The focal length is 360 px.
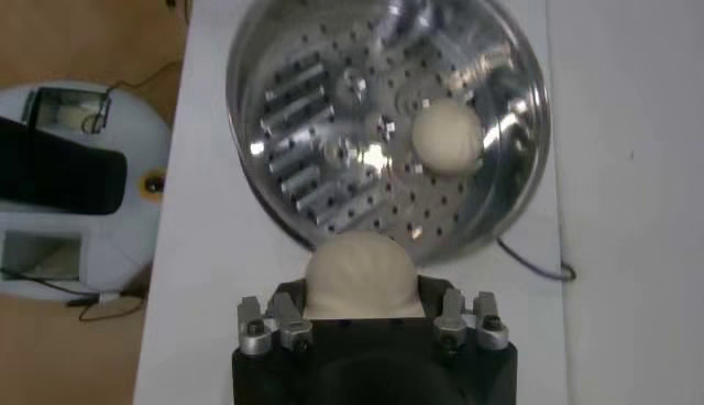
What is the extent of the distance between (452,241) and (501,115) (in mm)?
144

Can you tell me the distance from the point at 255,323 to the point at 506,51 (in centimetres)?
34.7

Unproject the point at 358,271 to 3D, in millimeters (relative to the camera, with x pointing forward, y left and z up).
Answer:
(227, -2, -39)

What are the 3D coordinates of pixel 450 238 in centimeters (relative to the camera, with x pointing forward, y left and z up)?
(37.4, -9.9, -3.0)

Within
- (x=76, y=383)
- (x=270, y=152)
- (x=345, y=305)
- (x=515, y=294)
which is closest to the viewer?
(x=345, y=305)

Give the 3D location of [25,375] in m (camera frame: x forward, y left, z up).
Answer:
(1.035, 0.945, -0.480)

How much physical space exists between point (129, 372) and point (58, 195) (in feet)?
1.93

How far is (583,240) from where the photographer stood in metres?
0.58

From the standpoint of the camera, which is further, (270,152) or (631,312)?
(631,312)

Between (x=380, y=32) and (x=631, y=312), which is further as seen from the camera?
(x=631, y=312)

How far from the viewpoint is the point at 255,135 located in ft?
1.19

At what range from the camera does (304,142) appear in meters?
0.37

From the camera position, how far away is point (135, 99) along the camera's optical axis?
1010mm

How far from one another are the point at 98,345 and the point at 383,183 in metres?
1.15

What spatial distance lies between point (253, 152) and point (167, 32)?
1.21 m

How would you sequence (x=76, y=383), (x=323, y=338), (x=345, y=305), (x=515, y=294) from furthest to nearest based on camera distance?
1. (x=76, y=383)
2. (x=515, y=294)
3. (x=345, y=305)
4. (x=323, y=338)

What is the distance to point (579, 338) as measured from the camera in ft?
1.81

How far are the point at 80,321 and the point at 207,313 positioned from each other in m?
0.91

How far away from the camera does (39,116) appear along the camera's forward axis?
98.3 centimetres

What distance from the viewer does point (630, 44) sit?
55.8 centimetres

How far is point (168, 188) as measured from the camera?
1.585 ft

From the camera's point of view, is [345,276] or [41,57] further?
[41,57]

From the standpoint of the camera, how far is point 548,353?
0.54 m
